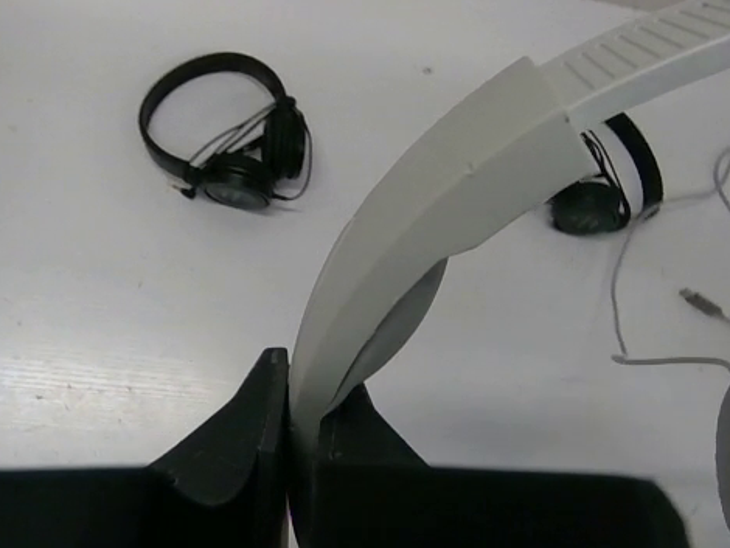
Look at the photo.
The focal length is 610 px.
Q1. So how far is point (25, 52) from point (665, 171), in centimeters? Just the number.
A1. 72.8

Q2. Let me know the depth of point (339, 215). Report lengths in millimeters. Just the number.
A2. 635

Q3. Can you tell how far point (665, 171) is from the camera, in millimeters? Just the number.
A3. 761

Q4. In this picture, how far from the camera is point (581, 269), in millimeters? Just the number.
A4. 692

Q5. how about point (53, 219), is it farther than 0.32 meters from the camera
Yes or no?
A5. Yes

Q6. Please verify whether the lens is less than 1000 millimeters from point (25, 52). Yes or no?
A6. Yes

